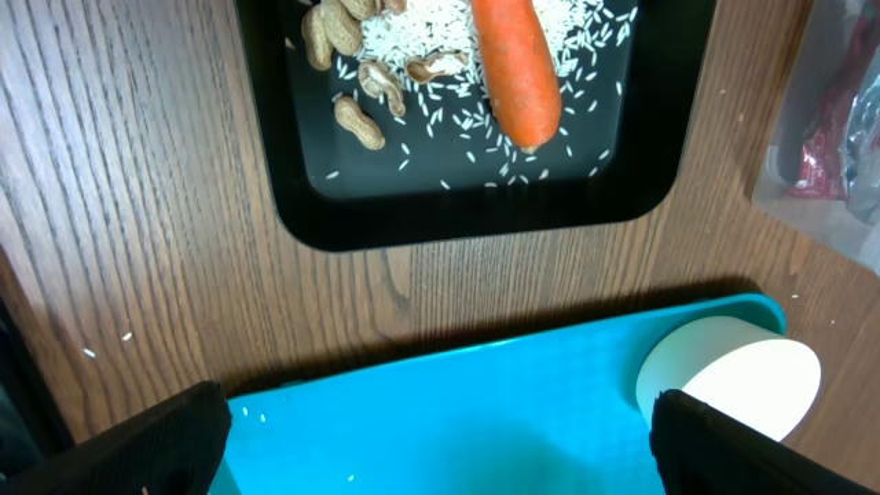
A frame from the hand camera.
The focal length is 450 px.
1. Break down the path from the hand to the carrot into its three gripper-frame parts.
Right by 3.2 cm, up by 6.1 cm, forward by 13.2 cm.
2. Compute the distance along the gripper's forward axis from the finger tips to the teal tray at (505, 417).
About 16.6 cm.
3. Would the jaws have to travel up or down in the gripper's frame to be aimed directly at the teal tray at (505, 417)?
Down.
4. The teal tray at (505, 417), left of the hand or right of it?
Right.
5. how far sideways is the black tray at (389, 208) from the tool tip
Left by 2.6 cm.
